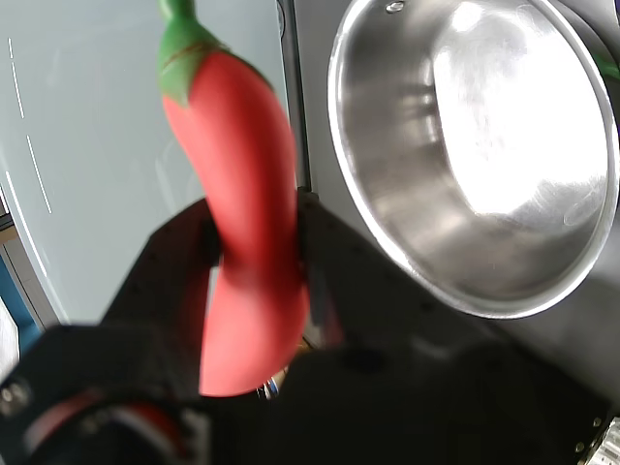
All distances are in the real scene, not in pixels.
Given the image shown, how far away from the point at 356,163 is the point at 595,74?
0.20m

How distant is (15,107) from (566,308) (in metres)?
0.60

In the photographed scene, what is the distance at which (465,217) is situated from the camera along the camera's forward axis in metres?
0.32

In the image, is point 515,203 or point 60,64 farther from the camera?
point 60,64

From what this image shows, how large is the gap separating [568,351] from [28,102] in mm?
611

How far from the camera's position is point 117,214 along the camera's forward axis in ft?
1.59

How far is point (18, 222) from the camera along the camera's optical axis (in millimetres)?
423

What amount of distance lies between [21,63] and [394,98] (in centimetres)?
41.3

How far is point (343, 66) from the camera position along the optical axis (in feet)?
0.90

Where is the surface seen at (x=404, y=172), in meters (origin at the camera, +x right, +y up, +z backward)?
(0.082, 0.049, -0.320)

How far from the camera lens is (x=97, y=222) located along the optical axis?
0.47 meters

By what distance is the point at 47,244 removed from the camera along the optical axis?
17.76 inches

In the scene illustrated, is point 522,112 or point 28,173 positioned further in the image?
point 28,173

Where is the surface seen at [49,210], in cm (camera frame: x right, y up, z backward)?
(-30.9, 3.0, -43.8)

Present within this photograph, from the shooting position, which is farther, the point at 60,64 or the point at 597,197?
the point at 60,64

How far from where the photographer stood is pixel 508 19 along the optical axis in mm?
227

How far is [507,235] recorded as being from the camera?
292 mm

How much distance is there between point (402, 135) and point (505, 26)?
126 millimetres

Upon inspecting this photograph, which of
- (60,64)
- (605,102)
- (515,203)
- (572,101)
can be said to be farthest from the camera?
(60,64)

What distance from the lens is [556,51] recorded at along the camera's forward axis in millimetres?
212

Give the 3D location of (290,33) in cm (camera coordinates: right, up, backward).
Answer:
(-1.2, 24.2, -45.4)

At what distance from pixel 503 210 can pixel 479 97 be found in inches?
3.58

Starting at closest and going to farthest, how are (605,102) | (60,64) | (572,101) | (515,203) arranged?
1. (605,102)
2. (572,101)
3. (515,203)
4. (60,64)
